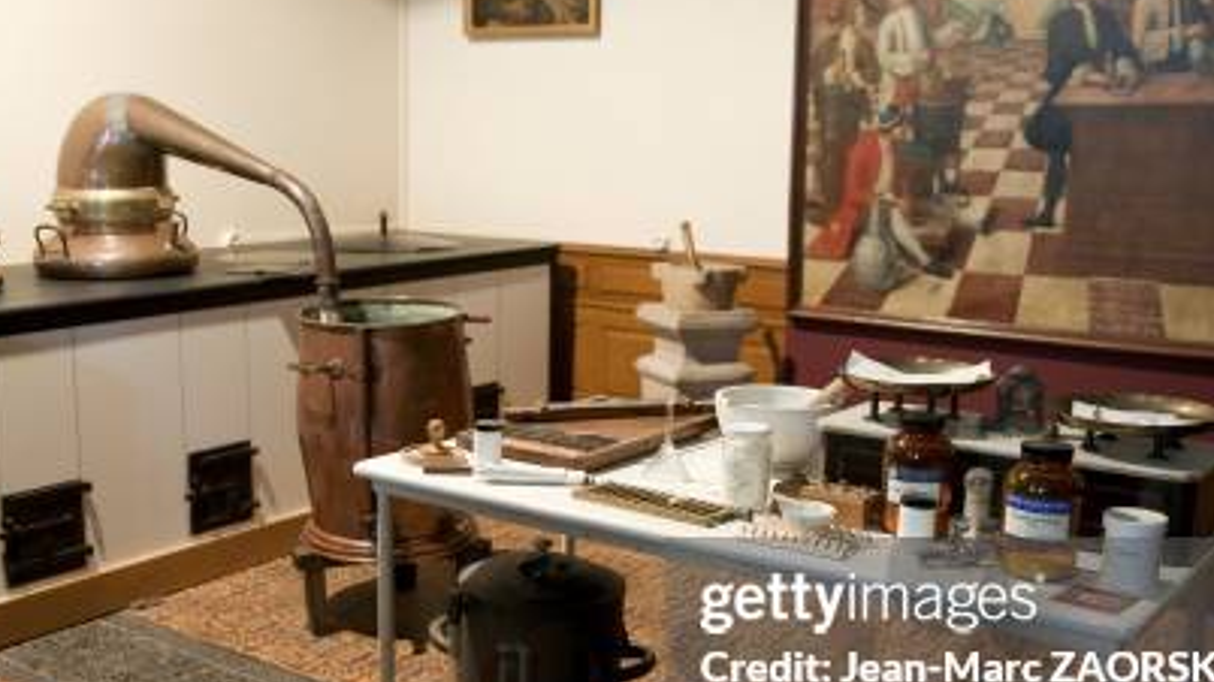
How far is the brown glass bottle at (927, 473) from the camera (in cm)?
213.7
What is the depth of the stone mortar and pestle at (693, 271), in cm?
465.2
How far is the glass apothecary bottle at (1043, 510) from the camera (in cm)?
199.5
